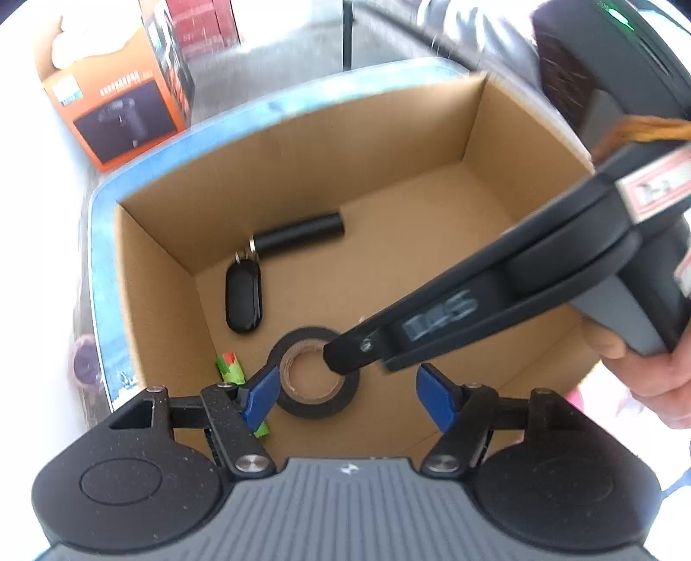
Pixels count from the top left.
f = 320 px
* **point [159, 379] z-depth:** 140 mm
* **point [166, 292] z-depth:** 201 mm
* **point [526, 82] z-depth:** 408 mm
* **point [77, 389] z-depth:** 658 mm
* **point [283, 337] z-depth:** 228 mm
* **point [395, 181] z-depth:** 303 mm
* **depth of point [307, 80]:** 1168 mm
* **distance point [395, 181] to point [526, 82]:** 386 mm
